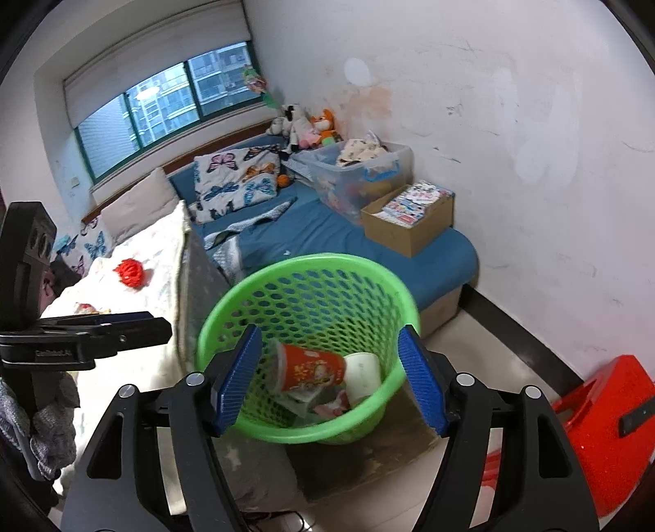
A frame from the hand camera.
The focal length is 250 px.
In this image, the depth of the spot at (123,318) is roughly 7 in.
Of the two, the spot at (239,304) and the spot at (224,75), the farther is the spot at (224,75).
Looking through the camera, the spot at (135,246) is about 21 in away.
